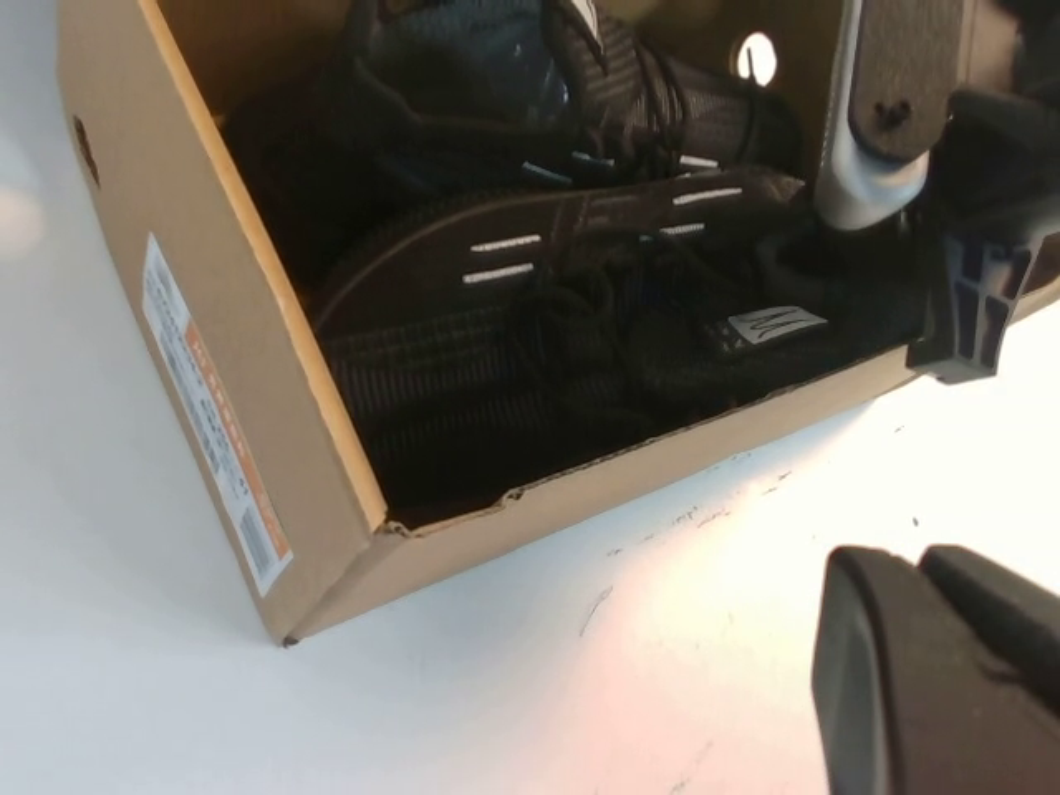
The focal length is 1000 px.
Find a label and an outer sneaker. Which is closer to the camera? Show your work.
Label: at (207, 406), depth ≈ 30.6 cm
Outer sneaker: at (439, 98), depth ≈ 35.4 cm
Compare the depths: 30.6 < 35.4
Closer to the camera: label
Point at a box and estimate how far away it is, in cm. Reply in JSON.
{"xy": [149, 67], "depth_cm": 24.2}
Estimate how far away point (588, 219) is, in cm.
34.6
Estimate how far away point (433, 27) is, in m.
0.351
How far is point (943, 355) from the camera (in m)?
0.317
